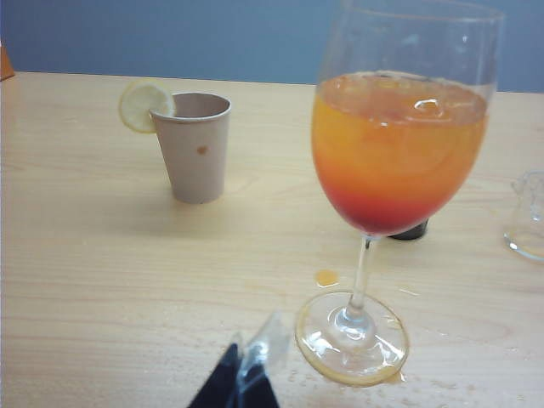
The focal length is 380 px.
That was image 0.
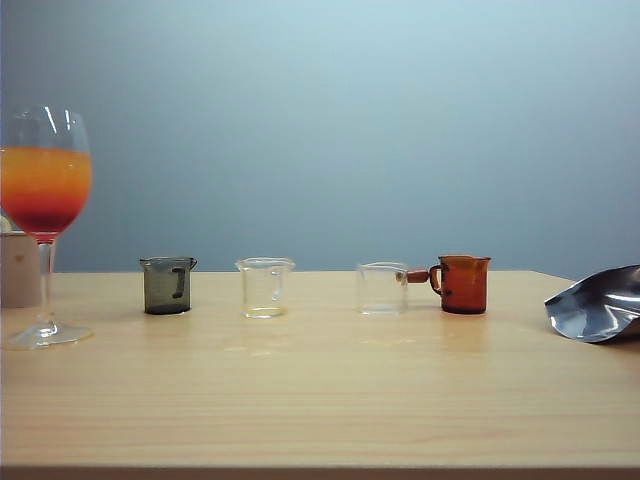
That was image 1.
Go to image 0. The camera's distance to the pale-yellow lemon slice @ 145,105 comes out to 33.8 cm.
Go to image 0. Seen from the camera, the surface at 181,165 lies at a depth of 36.3 cm.
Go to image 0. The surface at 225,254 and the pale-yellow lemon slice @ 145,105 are 14.7 cm apart.
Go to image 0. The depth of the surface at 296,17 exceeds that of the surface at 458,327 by 42.3 cm.
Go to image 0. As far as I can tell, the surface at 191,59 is 73.7 cm from the camera.
